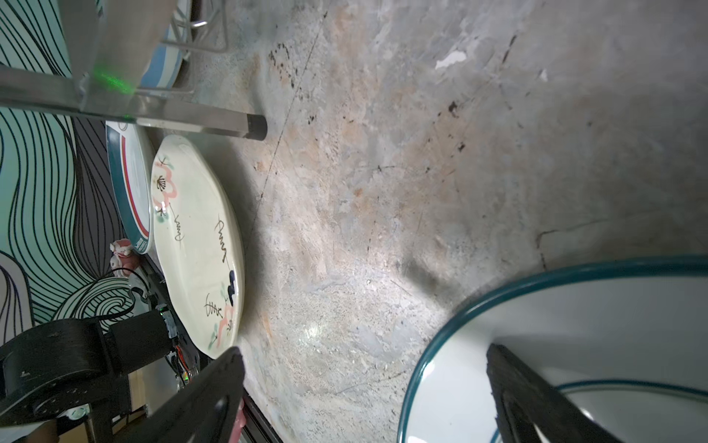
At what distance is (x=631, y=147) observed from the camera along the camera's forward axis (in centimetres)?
6.9

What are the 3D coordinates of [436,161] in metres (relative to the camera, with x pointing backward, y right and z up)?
(-0.102, 0.029, 0.022)

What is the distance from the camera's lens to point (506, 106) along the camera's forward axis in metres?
0.085

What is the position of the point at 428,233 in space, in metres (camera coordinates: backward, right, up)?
(-0.109, 0.028, -0.006)

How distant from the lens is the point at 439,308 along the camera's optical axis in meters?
0.111

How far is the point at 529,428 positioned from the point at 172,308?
1.378 ft

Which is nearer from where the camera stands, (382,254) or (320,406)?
(382,254)

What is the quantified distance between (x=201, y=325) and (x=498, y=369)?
0.295 m

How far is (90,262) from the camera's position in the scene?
19.81 inches

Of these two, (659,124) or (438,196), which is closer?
(659,124)

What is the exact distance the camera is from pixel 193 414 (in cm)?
6.8

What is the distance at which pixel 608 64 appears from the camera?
0.069m

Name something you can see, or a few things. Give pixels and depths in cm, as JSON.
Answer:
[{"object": "cloud outline plate", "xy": [574, 326], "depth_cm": 7.8}]

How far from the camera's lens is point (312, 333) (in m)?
0.170

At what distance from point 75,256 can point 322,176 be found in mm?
645

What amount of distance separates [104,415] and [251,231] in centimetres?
72.2

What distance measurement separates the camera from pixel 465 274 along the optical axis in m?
0.101

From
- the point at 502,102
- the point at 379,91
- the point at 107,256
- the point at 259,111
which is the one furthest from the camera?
the point at 107,256
